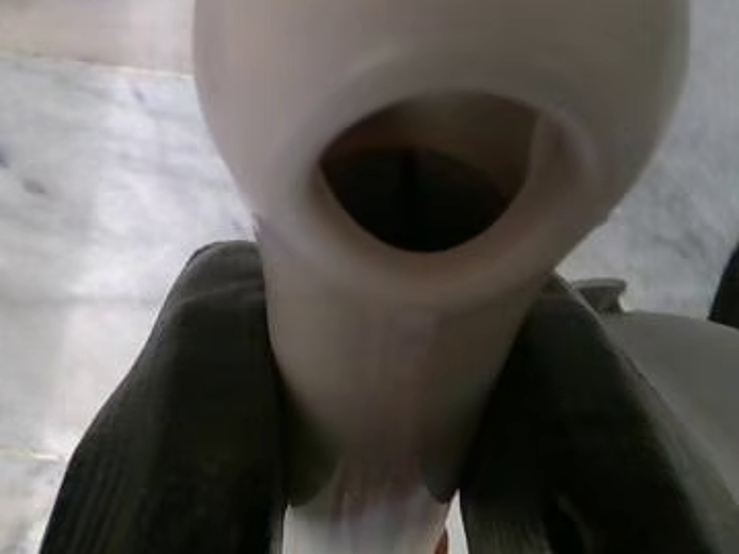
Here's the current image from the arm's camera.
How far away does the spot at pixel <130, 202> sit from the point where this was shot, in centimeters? 64.5 centimeters
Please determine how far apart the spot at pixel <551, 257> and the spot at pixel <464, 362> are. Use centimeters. 1.0 centimeters
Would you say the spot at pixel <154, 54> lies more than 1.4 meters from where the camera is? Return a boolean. False
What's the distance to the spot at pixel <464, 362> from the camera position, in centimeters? 6.7 centimeters
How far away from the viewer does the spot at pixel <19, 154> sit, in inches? 24.7 inches
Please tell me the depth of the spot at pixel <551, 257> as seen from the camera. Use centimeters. 6.5 centimeters
